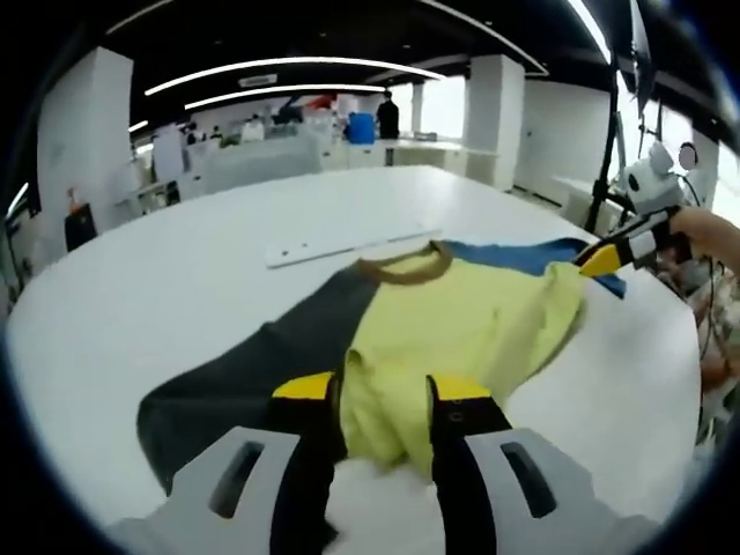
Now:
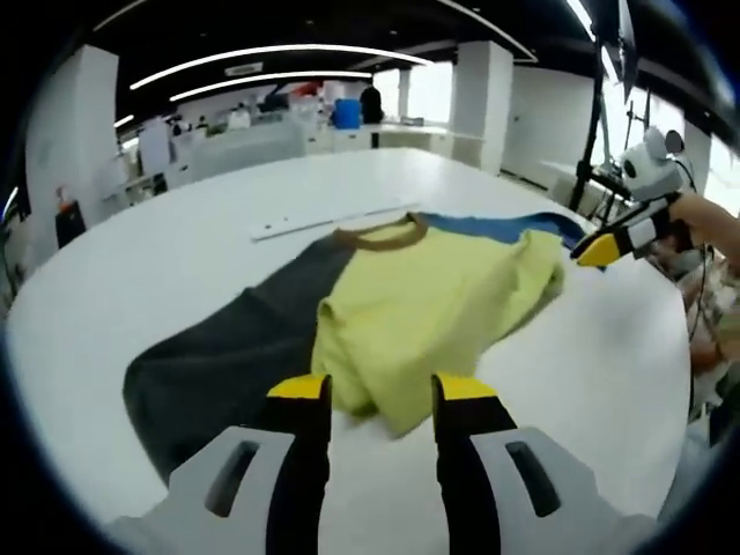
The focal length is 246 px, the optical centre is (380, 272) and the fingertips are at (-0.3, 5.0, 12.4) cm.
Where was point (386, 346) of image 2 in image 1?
[416, 390]
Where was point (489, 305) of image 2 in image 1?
[518, 347]
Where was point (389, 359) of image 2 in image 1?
[418, 404]
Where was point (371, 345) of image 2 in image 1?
[401, 390]
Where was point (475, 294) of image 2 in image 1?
[509, 337]
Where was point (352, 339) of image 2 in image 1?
[381, 386]
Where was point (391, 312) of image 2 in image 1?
[420, 356]
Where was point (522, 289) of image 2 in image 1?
[548, 326]
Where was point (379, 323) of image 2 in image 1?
[409, 368]
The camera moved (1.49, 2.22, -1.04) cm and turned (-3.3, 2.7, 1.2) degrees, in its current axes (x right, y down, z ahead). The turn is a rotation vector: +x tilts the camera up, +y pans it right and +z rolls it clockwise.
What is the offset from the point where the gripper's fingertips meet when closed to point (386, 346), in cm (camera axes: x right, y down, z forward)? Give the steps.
Match in image 1: (416, 390)
Lens distortion: too large to triangulate
Depth by eye ≈ 15.6 cm
Right of the camera = (x - centre x) * depth / focal length = (386 - 380) * 15.6 / 246 = 0.4 cm
Down from the camera = (y - centre y) * depth / focal length = (346 - 272) * 15.6 / 246 = 4.7 cm
Offset = (right, down, depth) - fingertips = (0.4, 4.7, 15.6) - (-0.3, 5.0, 12.4) = (0.7, -0.3, 3.2) cm
Would the fingertips close on that exact spot? no
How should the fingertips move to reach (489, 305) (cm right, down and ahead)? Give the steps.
Match in image 1: (518, 347)
Lens distortion: too large to triangulate
Depth by eye ≈ 19.0 cm
Right of the camera ≈ 9.1 cm
Down from the camera ≈ 2.8 cm
Offset = (right, down, depth) - fingertips = (9.1, 2.8, 19.0) - (-0.3, 5.0, 12.4) = (9.4, -2.2, 6.6) cm
Would the fingertips close on that exact spot? no
